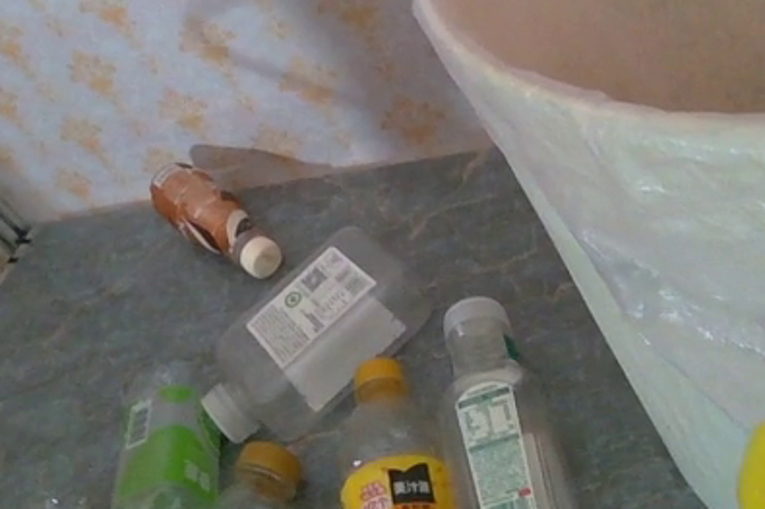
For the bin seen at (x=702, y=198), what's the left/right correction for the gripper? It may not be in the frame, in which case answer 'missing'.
66 millimetres right to line up with the bin seen at (x=702, y=198).
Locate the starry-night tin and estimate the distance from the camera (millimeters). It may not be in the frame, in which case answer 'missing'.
missing
